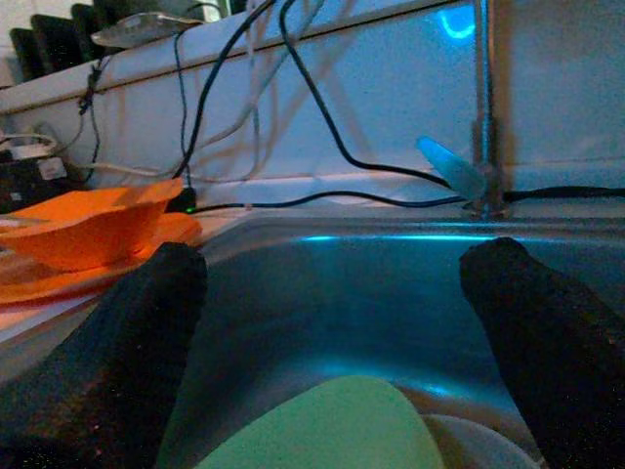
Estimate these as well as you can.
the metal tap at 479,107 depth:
343 mm
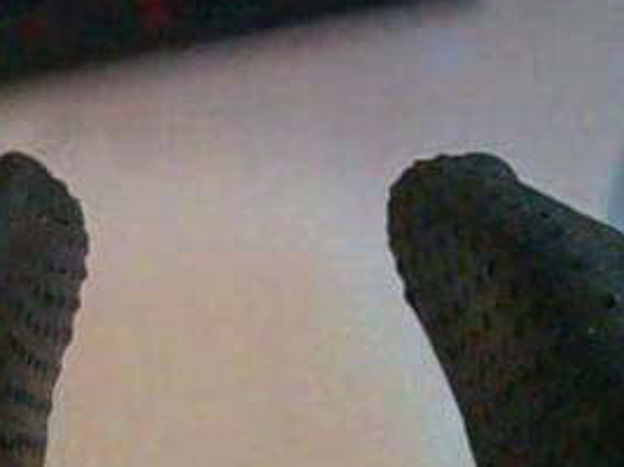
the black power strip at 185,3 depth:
377 mm
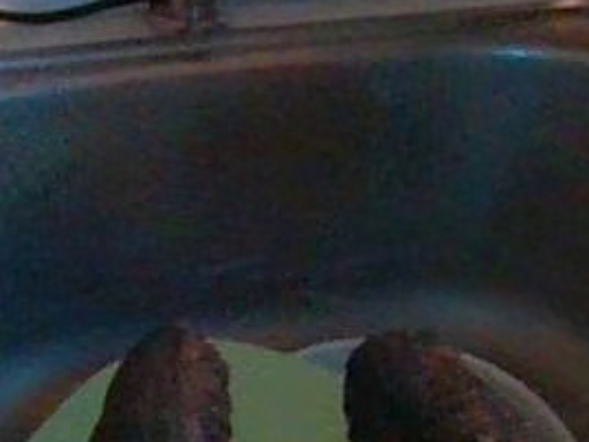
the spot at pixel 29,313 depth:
445 mm
